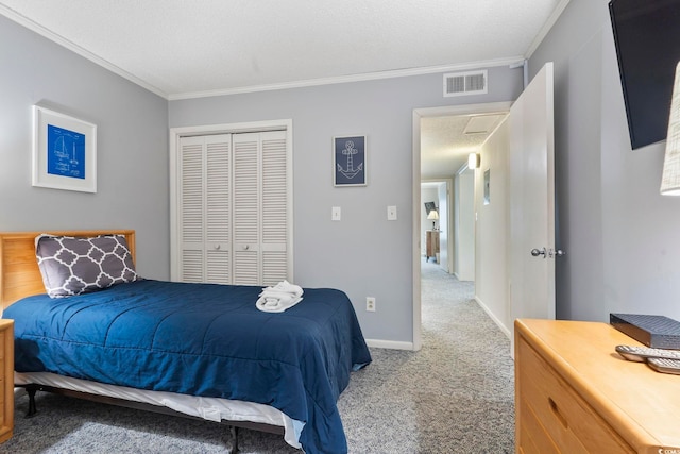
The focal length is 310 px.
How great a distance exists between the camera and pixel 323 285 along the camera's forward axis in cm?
297

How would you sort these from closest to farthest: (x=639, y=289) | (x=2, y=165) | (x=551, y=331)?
(x=551, y=331) < (x=639, y=289) < (x=2, y=165)

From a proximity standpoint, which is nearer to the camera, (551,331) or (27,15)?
(551,331)

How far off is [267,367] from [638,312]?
63.1 inches

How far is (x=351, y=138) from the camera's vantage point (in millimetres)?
2904

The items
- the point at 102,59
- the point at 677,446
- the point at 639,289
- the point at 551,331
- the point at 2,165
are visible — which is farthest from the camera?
the point at 102,59

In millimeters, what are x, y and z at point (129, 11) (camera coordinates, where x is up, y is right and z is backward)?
(1392, -1361, -2020)

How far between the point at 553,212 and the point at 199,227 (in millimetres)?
3132

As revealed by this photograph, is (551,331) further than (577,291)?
No

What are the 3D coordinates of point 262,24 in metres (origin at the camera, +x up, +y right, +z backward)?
(1.39, -0.53, -2.16)

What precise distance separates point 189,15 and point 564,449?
2.82m

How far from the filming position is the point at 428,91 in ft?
9.10

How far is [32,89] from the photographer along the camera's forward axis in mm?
2168

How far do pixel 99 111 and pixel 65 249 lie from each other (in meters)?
1.27

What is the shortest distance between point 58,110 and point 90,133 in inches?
9.6

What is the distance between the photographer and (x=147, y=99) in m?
3.09

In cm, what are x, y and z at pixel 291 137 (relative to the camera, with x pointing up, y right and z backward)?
(86, -47, -302)

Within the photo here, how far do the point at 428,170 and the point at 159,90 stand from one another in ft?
17.7

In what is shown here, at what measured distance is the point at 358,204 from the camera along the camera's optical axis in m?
2.91

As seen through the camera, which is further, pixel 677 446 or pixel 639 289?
pixel 639 289

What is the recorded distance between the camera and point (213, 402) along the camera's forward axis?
1526mm

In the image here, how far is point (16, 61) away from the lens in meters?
2.08

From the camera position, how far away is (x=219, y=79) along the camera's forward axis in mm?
2957
